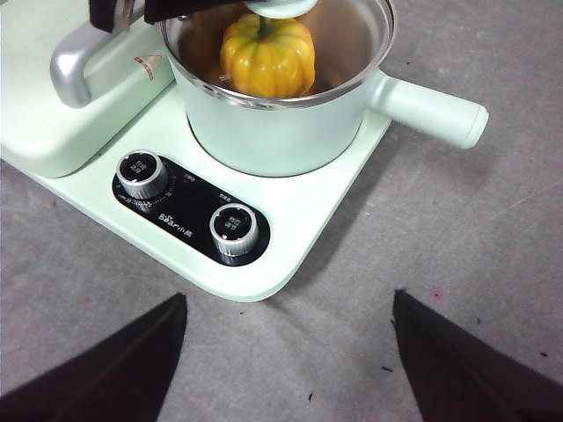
Looking down the gripper's axis, the fingertips are behind the pumpkin by 23.2 cm.
The sideways correction needed to align the end effector with the pumpkin is 1.7 cm left.
